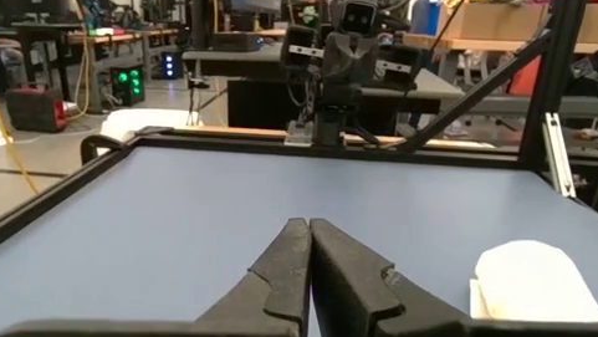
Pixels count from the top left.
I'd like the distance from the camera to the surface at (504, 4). ~68.1 inches
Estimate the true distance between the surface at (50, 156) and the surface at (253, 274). ~140.0 inches
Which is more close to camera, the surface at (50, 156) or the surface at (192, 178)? the surface at (192, 178)
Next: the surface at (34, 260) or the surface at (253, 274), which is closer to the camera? the surface at (253, 274)
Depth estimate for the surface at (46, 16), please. ~145.6 inches
